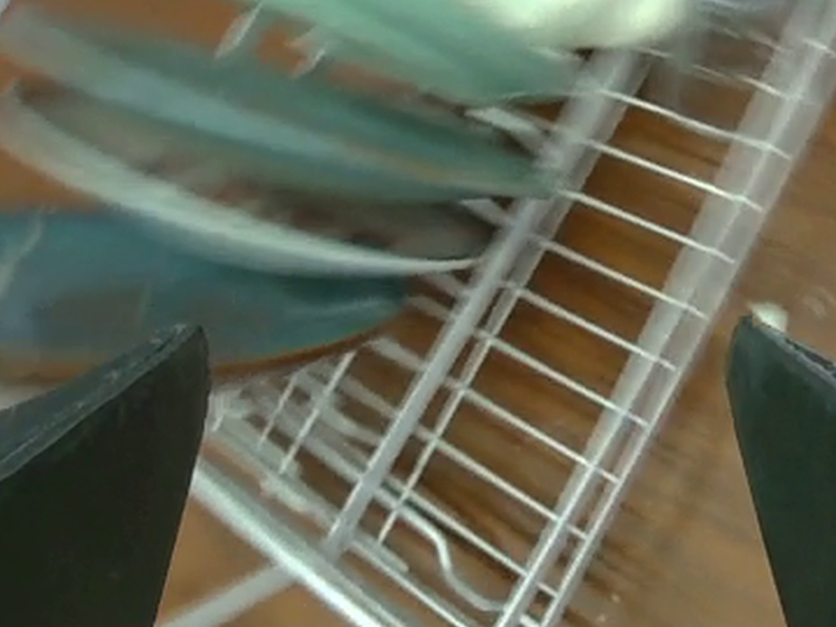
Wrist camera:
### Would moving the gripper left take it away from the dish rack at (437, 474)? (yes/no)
No

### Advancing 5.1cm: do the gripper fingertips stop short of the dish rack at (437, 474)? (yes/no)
Yes

